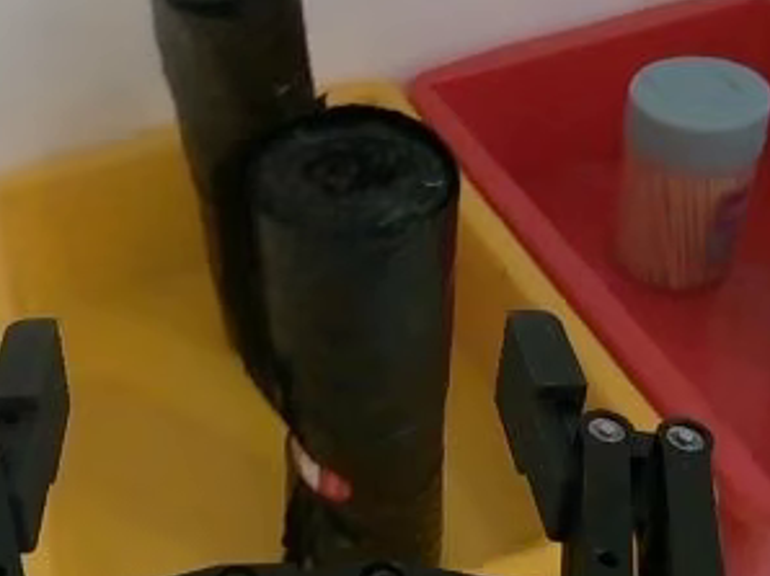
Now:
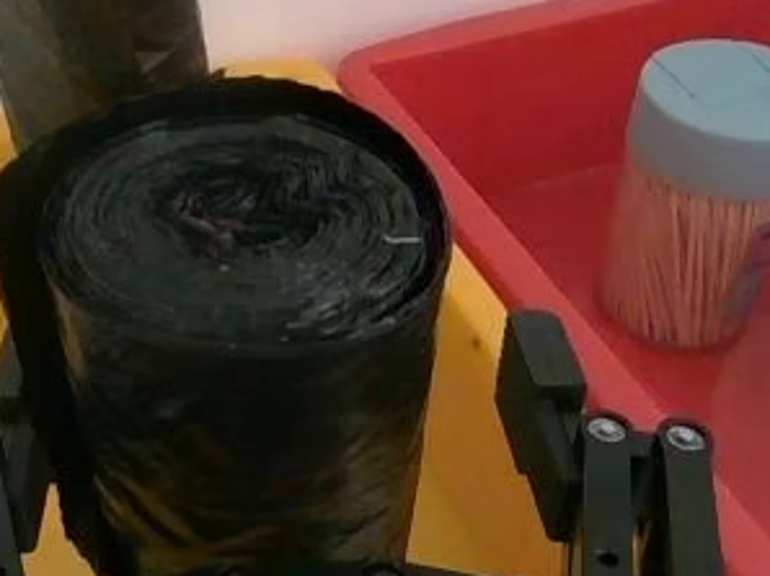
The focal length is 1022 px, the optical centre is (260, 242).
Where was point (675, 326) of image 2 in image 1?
[667, 275]
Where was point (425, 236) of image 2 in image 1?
[446, 181]
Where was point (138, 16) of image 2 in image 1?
[274, 63]
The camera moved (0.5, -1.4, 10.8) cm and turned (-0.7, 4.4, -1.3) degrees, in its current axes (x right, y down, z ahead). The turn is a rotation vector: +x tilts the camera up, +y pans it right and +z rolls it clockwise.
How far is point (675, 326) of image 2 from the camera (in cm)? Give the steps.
Match in image 1: (667, 275)
Lens distortion: small
Corrected for the turn = (667, 275) rotated by (0.7, -4.4, 1.3) degrees = (578, 270)
Shift in x = 578 - 675 = -97 px
Pixels from centre = 578 - 260 = 318 px
Depth = (focal length * move right - pixels from centre * move ahead) / shift = (1022 * 0.5 - 318 * 10.8) / (-97) = (511 - 3434.4) / (-97) = -2923.4 / (-97) = 30.1 cm
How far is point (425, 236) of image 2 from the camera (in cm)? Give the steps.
Match in image 1: (446, 181)
Lens distortion: small
Corrected for the turn = (446, 181) rotated by (0.7, -4.4, 1.3) degrees = (367, 173)
Shift in y = 173 - 236 = -63 px
Pixels from centre = 173 - 242 = -69 px
Depth = (focal length * move down - pixels from centre * move ahead) / shift = (1022 * (-1.4) - (-69) * 10.8) / (-63) = (-1430.8 - (-745.2)) / (-63) = -685.6 / (-63) = 10.9 cm
